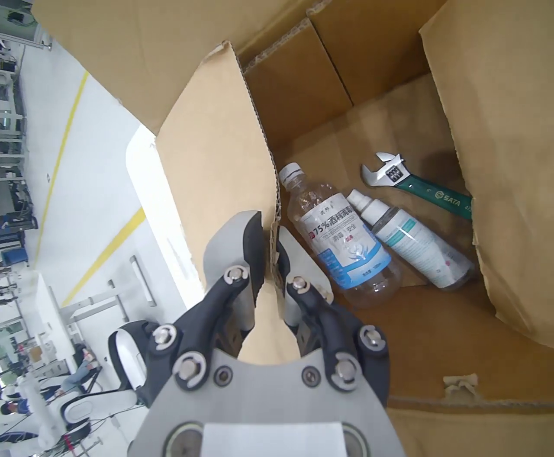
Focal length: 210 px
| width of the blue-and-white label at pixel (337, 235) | 0.059 m. |
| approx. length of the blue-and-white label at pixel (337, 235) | 0.092 m. |
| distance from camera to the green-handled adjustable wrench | 0.233 m. |
